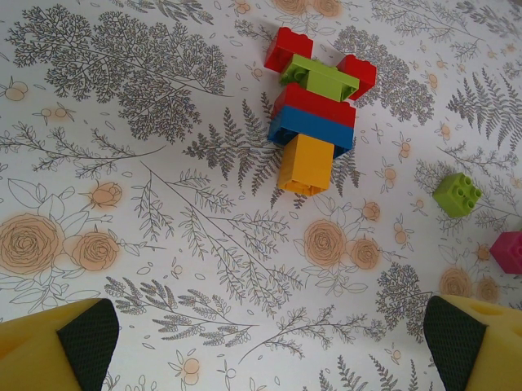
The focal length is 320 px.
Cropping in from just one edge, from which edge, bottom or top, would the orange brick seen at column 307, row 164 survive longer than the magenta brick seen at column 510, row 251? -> bottom
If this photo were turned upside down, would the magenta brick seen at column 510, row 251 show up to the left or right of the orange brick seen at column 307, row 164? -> left
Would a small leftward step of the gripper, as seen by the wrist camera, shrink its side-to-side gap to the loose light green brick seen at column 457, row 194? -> no
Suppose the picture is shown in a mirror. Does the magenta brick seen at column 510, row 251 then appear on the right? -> no
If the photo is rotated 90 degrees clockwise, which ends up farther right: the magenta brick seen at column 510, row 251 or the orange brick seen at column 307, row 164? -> the orange brick
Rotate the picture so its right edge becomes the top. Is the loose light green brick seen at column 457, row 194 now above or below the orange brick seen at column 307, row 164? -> above
